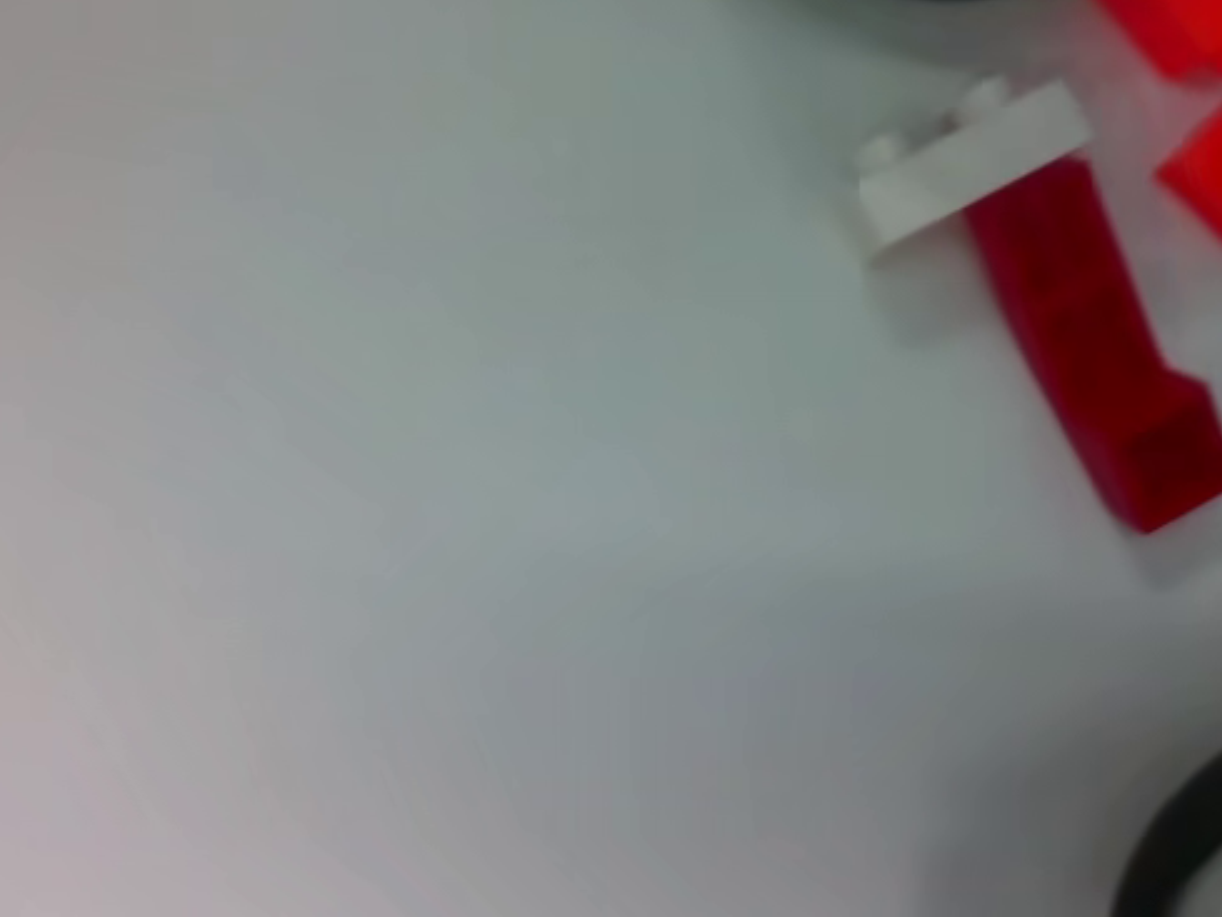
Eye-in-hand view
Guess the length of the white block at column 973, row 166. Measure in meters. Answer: 0.033 m
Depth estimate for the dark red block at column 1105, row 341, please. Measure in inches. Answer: 8.0 in
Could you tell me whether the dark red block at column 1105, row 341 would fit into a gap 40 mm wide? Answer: Yes
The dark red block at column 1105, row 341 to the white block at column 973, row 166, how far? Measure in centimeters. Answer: 3.0 cm
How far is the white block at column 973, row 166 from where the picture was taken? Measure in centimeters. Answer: 20.9 cm
